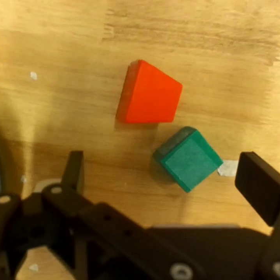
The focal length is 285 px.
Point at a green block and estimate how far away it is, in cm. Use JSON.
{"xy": [189, 160], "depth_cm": 19.8}
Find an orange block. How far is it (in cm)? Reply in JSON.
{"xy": [154, 97], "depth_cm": 17.5}
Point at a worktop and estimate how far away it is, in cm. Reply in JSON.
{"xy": [66, 77], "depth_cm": 20.8}
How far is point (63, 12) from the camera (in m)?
0.201
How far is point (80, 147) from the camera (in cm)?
21.7
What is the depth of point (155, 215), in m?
0.230
